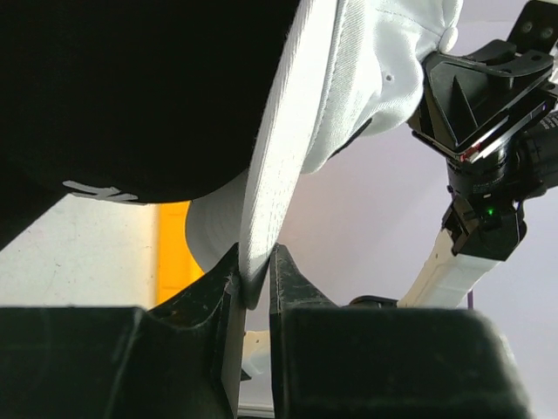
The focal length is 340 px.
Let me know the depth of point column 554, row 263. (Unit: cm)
83.1
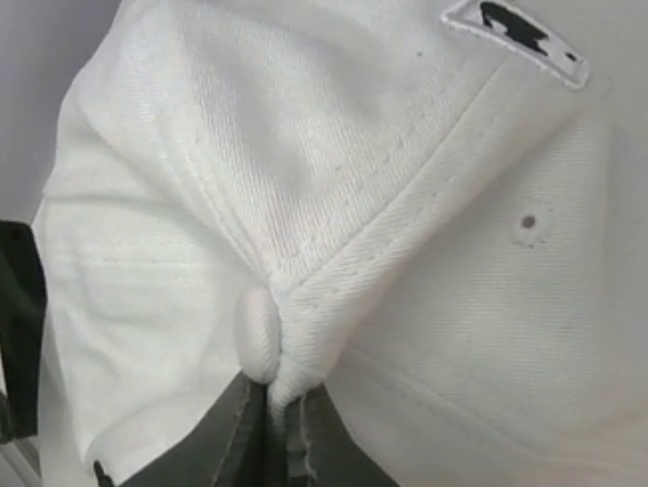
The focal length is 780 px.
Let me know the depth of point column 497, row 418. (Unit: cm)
16.6
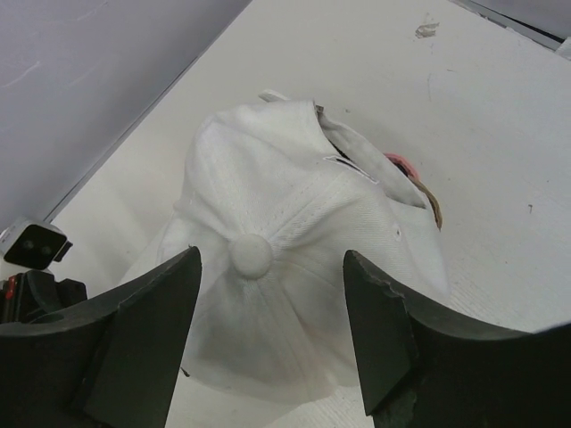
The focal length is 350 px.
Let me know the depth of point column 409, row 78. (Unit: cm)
46.1
